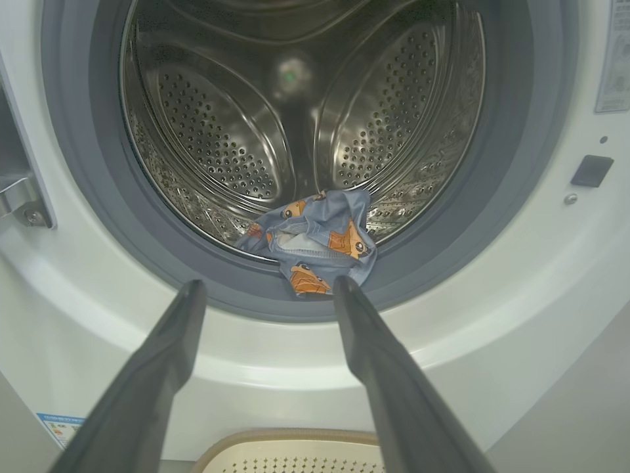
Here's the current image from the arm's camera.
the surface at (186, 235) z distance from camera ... 0.303 m.
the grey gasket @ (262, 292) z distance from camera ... 0.295 m.
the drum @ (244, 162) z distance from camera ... 0.577 m.
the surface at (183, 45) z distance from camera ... 0.475 m.
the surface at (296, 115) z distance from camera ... 0.545 m.
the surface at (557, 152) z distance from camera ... 0.236 m.
